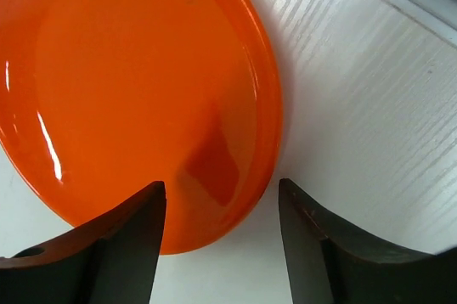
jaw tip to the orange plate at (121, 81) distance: 0.065 meters
